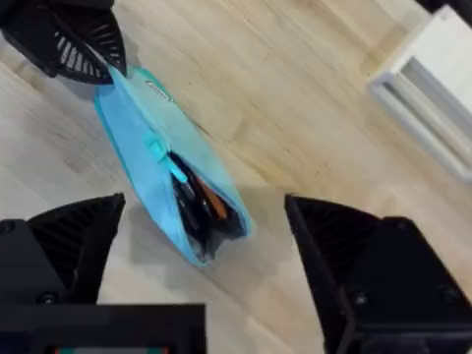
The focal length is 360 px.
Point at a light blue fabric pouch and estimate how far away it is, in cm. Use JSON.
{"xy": [151, 131], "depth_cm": 33.9}
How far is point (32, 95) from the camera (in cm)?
42.2
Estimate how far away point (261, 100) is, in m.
0.451
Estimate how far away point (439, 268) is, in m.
0.117
